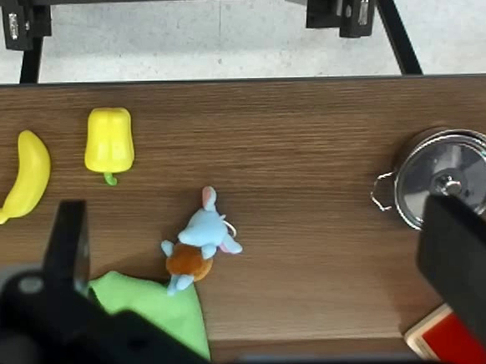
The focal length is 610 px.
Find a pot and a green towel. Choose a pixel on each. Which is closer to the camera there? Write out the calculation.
Pot: at (448, 161), depth ≈ 55.6 cm
Green towel: at (125, 292), depth ≈ 61.9 cm
Compare the depths: 55.6 < 61.9
Answer: pot
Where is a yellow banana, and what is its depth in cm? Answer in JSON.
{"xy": [32, 169], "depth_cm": 56.8}
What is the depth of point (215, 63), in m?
1.22
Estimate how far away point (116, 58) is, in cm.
121.9
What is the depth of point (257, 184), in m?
0.60
